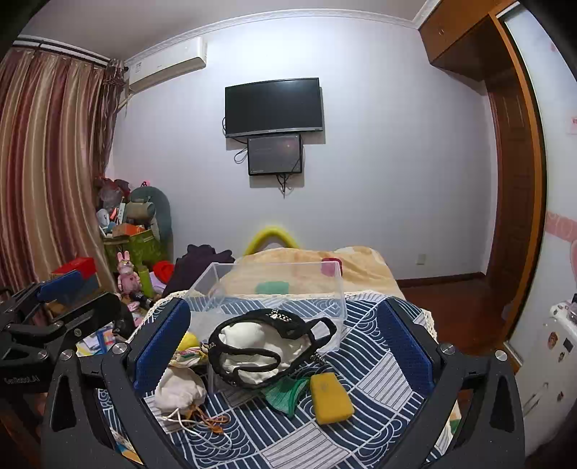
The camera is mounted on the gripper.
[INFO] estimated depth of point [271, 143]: 150 cm
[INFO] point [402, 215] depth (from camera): 160 cm
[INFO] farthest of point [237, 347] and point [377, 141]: point [377, 141]
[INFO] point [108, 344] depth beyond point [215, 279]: 12 cm
